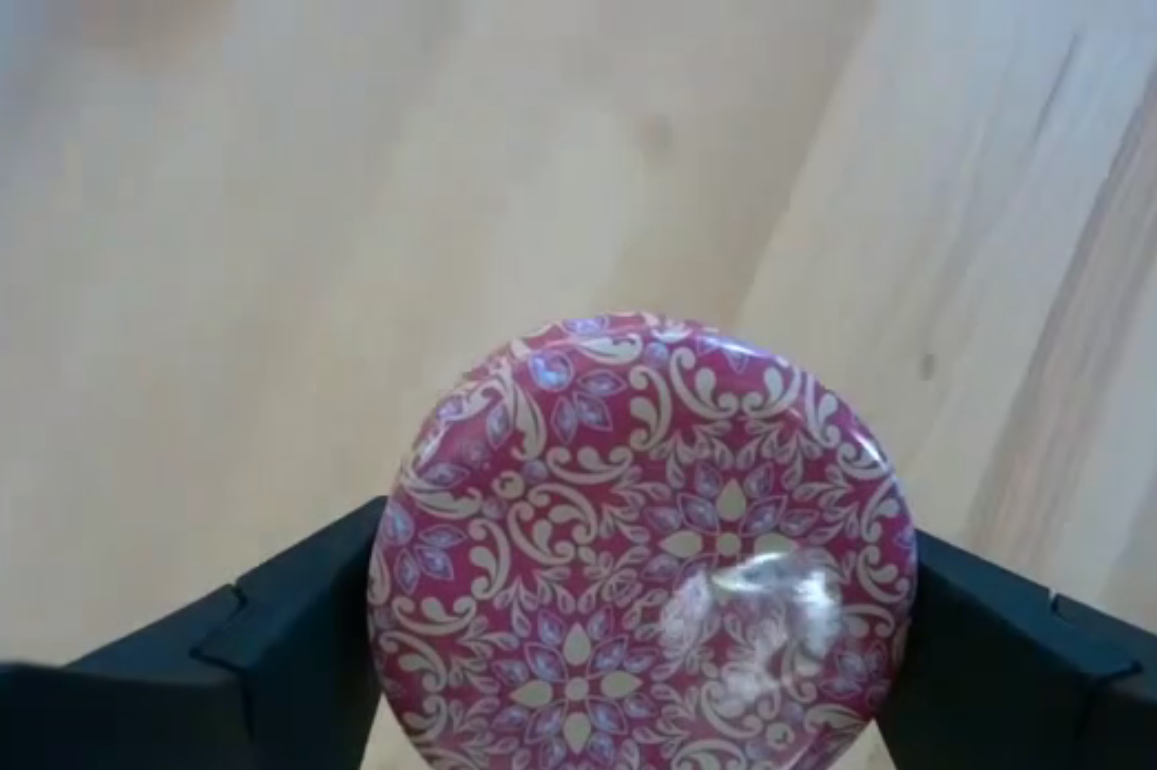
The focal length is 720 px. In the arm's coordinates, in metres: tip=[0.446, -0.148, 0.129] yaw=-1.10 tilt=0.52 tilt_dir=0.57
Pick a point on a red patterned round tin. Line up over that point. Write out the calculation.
Red patterned round tin: at (642, 556)
Where the gripper would land: (614, 530)
Error right in the image: about 0.003 m
Error up in the image: about -0.004 m
Image right, in the arm's axes = (cos(yaw), sin(yaw)) = (cos(-1.10), sin(-1.10)) = (0.454, -0.891)
Image up, in the arm's axes = (-sin(yaw), cos(yaw)) = (0.891, 0.454)
Move = error right * image right + error up * image up = 0.003 * (0.454, -0.891) + (-0.004) * (0.891, 0.454) = (-0.002, -0.004) m
Target = tip + move = (0.446, -0.148) + (-0.002, -0.004) = (0.444, -0.152) m
Distance to move = sqrt((-0.002)^2 + (-0.004)^2) = 0.004 m
Lined up already (within 0.02 m)? 0.004 < 0.02, so yes
